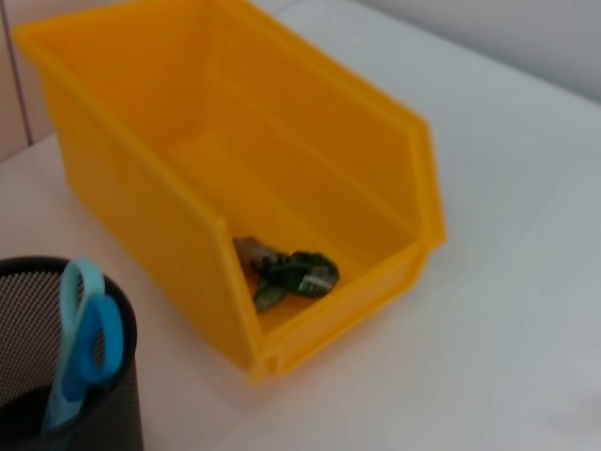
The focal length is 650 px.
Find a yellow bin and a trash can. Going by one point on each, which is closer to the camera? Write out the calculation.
Yellow bin: at (210, 129), depth: about 47.8 cm
Trash can: at (9, 306), depth: about 27.3 cm
Comparison: 27.3 < 47.8
Closer to the camera: trash can
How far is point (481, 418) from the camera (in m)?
0.351
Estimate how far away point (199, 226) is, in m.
0.280
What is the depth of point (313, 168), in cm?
40.6
